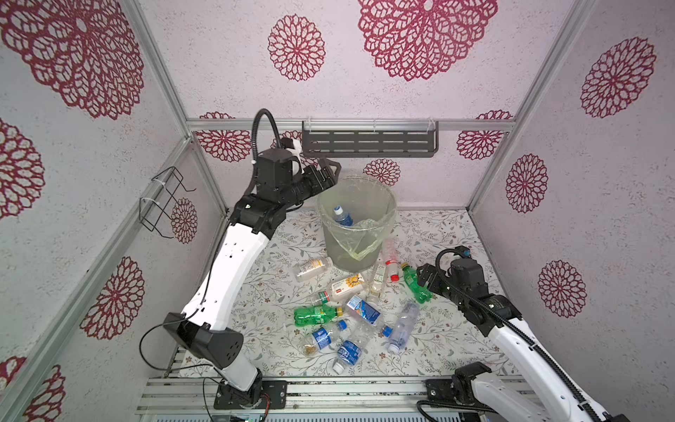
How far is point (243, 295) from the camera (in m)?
0.96
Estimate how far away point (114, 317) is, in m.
0.66
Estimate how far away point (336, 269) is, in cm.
102.1
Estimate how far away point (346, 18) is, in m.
0.73
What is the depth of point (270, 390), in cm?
75.5
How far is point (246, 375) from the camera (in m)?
0.62
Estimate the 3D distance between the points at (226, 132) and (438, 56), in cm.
76.6
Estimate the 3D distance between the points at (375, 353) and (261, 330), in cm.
38.4
